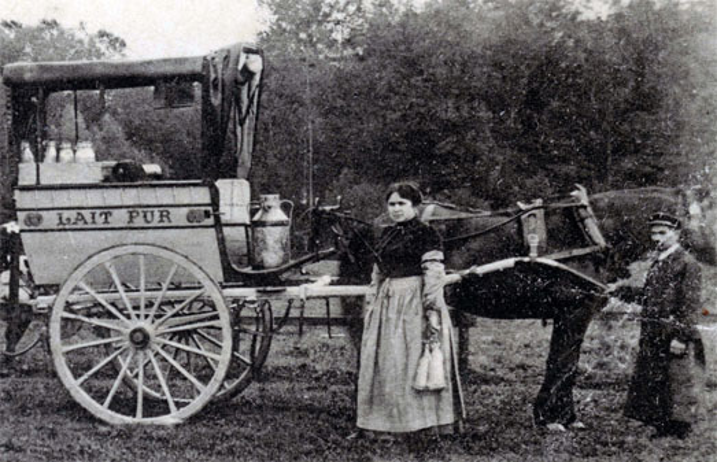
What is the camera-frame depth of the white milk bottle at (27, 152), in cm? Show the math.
Edges: (26, 140), (27, 162)
True span across the view ≈ 16.9 cm
Apparent span = √((27 - 26)² + (162 - 140)²) = 22 px
Focal length ≈ 820 px
Distance from the camera = focal length · true span / apparent span = 820 · 16.9 / 22 = 629.9 cm
